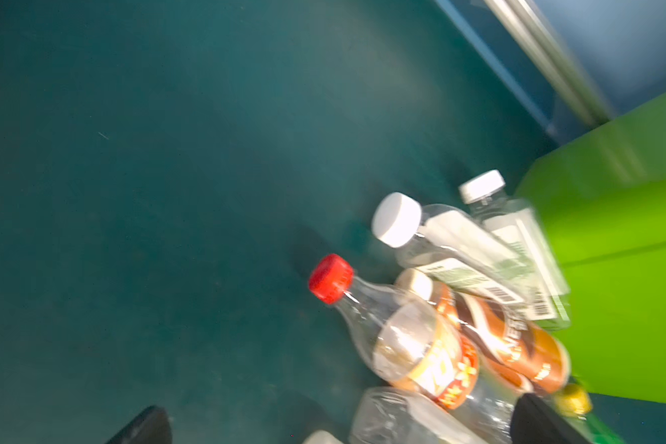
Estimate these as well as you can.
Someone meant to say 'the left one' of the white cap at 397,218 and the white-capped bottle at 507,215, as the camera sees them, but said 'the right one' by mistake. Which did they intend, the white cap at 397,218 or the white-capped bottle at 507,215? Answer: the white cap
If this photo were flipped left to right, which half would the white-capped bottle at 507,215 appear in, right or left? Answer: left
